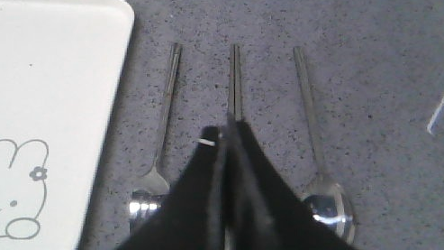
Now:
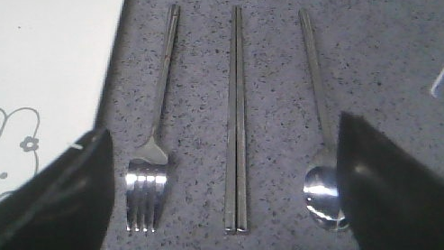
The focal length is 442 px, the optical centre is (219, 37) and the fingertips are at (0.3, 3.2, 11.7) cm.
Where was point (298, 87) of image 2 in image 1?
[293, 120]
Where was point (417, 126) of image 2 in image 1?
[407, 157]
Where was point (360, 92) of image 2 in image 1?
[352, 124]
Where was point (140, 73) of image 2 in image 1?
[144, 107]
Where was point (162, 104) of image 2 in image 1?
[164, 136]
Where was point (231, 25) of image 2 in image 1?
[229, 62]
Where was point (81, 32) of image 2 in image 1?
[88, 69]
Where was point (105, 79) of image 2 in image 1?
[111, 113]
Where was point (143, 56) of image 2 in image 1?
[147, 91]
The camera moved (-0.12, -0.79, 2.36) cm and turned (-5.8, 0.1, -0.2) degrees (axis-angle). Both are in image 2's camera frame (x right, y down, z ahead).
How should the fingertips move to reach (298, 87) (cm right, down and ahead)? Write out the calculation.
Match in image 1: (293, 120)
Lens distortion: small, but there's too little parallax to triangulate reliably
Estimated depth ≈ 33.2 cm
Right of the camera = (x − centre x) × depth / focal length = (298 − 219) × 33.2 / 442 = 5.9 cm
Down from the camera = (y − centre y) × depth / focal length = (87 − 37) × 33.2 / 442 = 3.8 cm
From the fingertips = (right, down, depth) − fingertips = (5.9, 3.8, 33.2) − (0.3, 3.2, 11.7) = (5.6, 0.6, 21.5) cm
Between the fingers? no
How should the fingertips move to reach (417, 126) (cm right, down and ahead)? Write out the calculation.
Match in image 1: (407, 157)
Lens distortion: small
Corrected for the turn = (407, 157) rotated by (5.8, -0.1, 0.2) degrees = (402, 111)
Disparity in x = 402 − 417 = -15 px
Pixels from centre = 402 − 219 = 183 px
Depth = (focal length × move right − pixels from centre × move ahead) / disparity = (442 × (-0.12) − 183 × 2.36) / (-15) = (-53.04 − 431.88) / (-15) = -484.92 / (-15) = 32.3 cm
Right of the camera ≈ 14.3 cm
Down from the camera ≈ 6.5 cm
From the fingertips = (right, down, depth) − fingertips = (14.3, 6.5, 32.3) − (0.3, 3.2, 11.7) = (14.0, 3.3, 20.6) cm
Between the fingers? no
